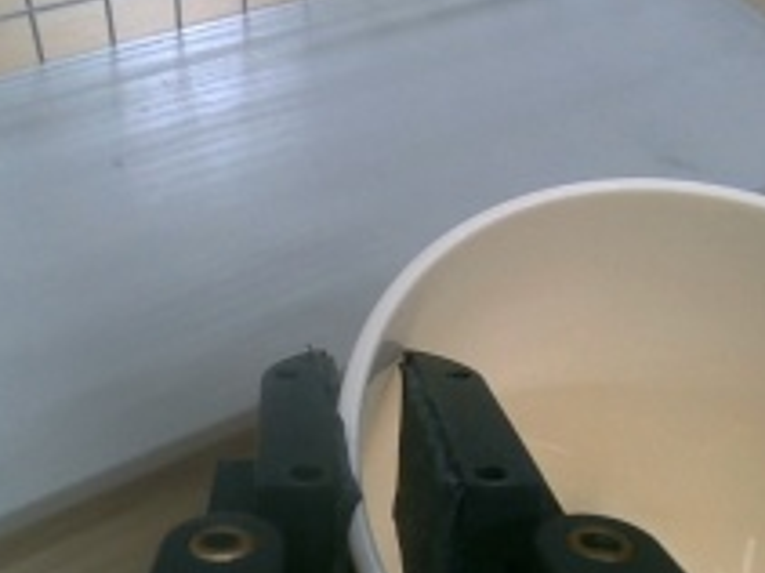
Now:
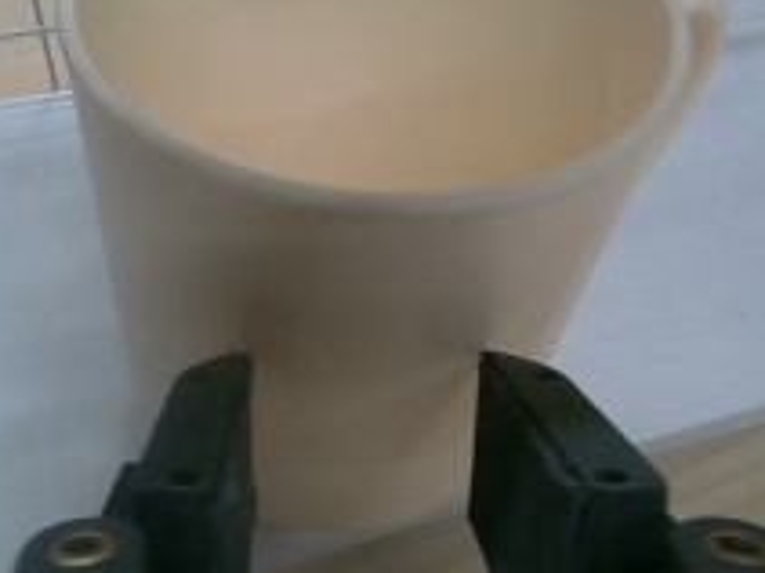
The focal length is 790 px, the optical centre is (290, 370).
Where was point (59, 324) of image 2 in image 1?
[12, 273]
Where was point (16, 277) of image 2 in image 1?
out of view
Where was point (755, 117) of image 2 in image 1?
[563, 46]
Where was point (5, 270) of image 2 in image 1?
out of view
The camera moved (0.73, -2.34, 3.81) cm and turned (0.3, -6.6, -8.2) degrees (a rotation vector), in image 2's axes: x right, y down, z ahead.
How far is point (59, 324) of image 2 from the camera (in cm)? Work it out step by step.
Match in image 1: (12, 273)
Lens distortion: small
Without the rotation = (12, 273) rotated by (-0.3, 6.6, 8.2) degrees = (126, 249)
Shift in y = 249 − 324 = -75 px
Pixels from centre = 249 − 370 = -121 px
Depth = (focal length × move down − pixels from centre × move ahead) ÷ shift = (790 × (-2.34) − (-121) × 3.81) ÷ (-75) = (-1848.6 − (-461.01)) ÷ (-75) = -1387.59 ÷ (-75) = 18.5 cm
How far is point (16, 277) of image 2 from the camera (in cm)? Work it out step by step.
Match in image 1: out of view, so can't triangulate
Depth by eye ≈ 19.2 cm
